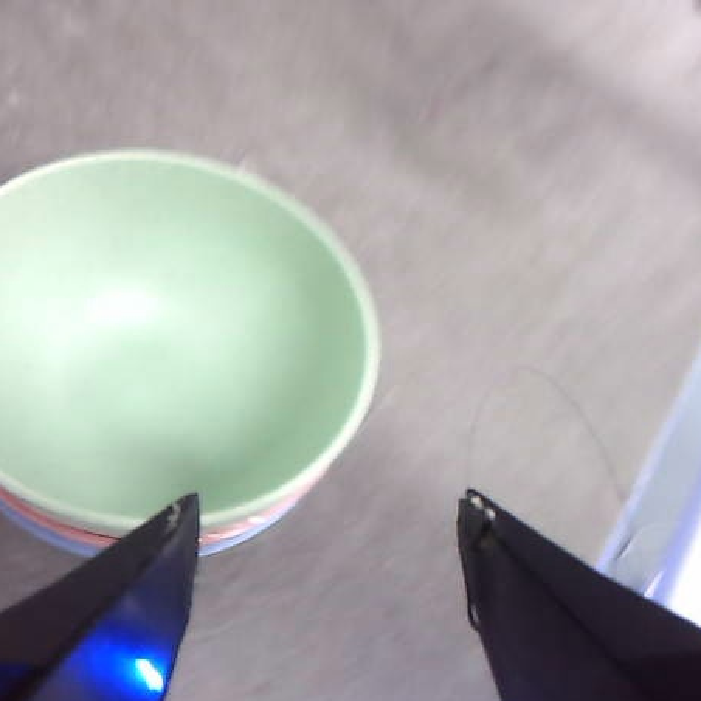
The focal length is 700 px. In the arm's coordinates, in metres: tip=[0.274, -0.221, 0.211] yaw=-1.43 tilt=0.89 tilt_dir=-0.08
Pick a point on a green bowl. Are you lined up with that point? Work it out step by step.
Green bowl: pixel (145, 332)
Going straight down, the gripper lands at: (212, 654)
Offset right in the picture: about -0.044 m
Offset up in the picture: about 0.136 m
Picture right, in the arm's axes = (cos(yaw), sin(yaw)) = (cos(-1.43), sin(-1.43)) = (0.140, -0.990)
Picture up, in the arm's axes = (-sin(yaw), cos(yaw)) = (0.990, 0.140)
Move = offset right * picture right + offset up * picture up = -0.044 * (0.140, -0.990) + 0.136 * (0.990, 0.140) = (0.128, 0.063) m
Goal = tip + move = (0.274, -0.221) + (0.128, 0.063) = (0.402, -0.158) m
Distance to move = sqrt(0.128^2 + 0.063^2) = 0.143 m
Lined up (within 0.02 m)? 0.143 >= 0.02, so no
